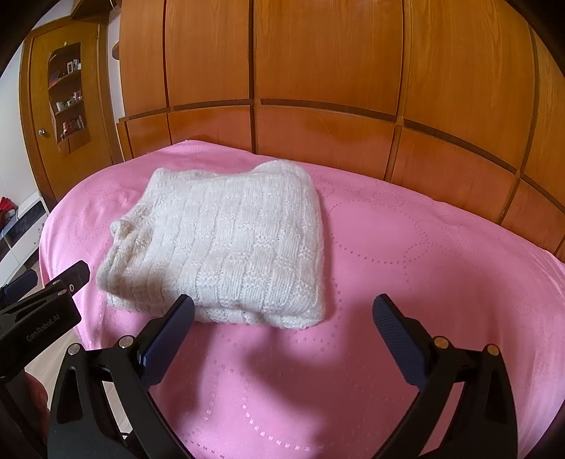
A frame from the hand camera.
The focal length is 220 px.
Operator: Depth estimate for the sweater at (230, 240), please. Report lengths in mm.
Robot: About 166 millimetres.
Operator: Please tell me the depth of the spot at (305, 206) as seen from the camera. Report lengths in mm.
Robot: About 208 millimetres.
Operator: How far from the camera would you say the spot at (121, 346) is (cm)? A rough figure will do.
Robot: About 6 centimetres.
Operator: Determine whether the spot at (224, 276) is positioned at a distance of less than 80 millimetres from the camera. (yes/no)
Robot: No.
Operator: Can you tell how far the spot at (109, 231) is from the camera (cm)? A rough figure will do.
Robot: About 27 centimetres.
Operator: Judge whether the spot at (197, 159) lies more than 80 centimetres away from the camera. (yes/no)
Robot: No.
